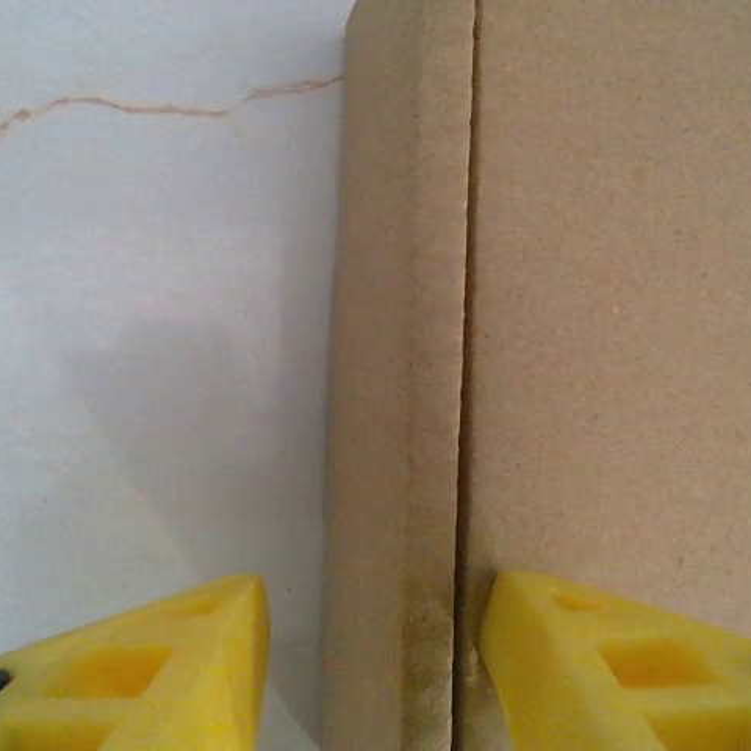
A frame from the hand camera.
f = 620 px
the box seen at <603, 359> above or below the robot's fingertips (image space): above
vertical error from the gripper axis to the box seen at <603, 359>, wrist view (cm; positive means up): 3.3
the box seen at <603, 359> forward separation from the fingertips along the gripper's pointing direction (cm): 1.8
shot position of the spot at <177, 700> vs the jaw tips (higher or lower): lower
